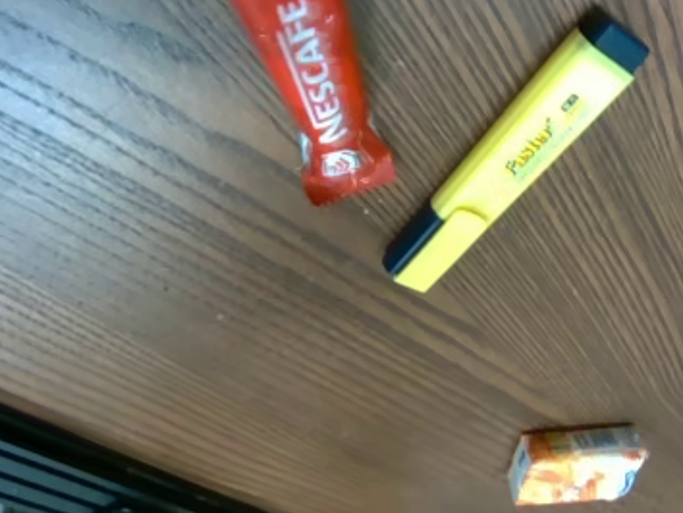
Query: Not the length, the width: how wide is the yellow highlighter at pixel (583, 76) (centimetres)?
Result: I'd put it at 2.3 cm.
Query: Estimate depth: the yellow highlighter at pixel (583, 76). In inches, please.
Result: About 7.6 in from the camera.
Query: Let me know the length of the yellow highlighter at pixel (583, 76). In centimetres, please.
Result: It measures roughly 11.4 cm.
